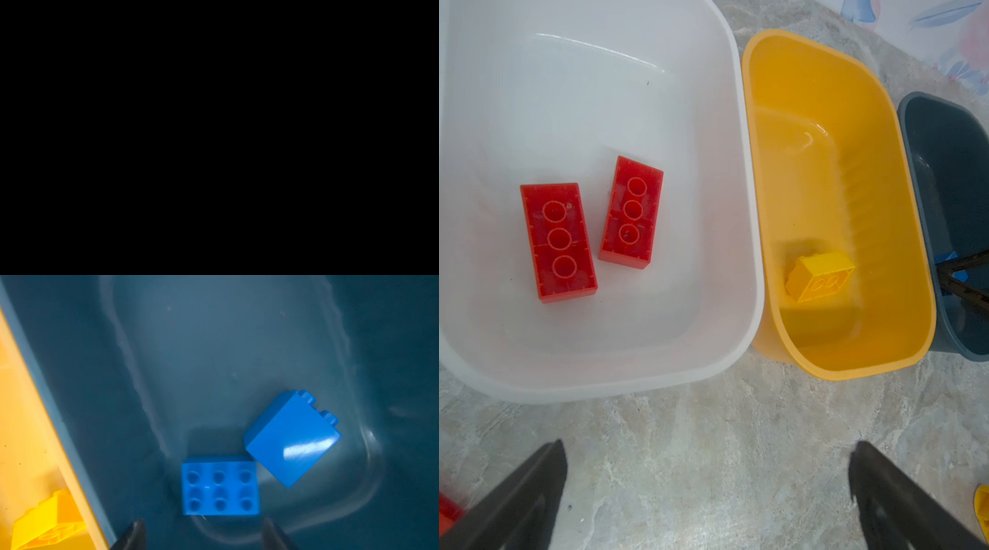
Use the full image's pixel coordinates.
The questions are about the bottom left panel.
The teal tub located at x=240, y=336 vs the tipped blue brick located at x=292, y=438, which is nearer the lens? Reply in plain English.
Looks like the tipped blue brick.

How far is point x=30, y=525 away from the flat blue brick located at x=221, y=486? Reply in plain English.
They're about 13.9 cm apart.

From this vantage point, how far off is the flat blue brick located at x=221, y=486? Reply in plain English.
Close to 12.6 cm.

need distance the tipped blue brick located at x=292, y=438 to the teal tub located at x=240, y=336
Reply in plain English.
It comes to 7.1 cm.

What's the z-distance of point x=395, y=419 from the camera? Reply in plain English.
It's roughly 11.7 cm from the lens.

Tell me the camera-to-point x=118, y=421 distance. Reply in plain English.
Roughly 11.3 cm.

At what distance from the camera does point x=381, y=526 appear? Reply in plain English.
Depth: 12.0 cm.

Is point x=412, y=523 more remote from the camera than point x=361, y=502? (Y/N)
N

